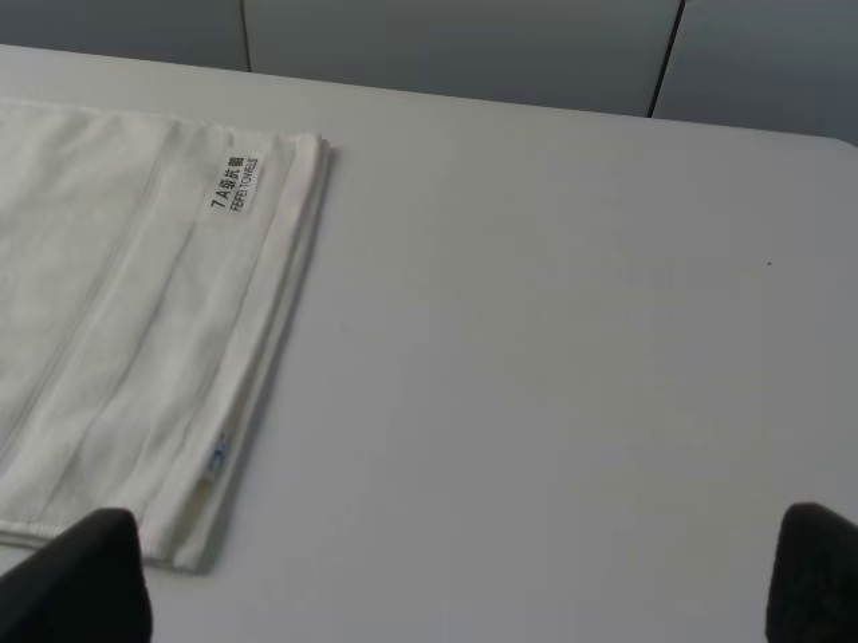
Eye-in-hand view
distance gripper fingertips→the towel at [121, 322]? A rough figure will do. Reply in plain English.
The towel at [121, 322] sits 402 mm from the gripper's fingertips.
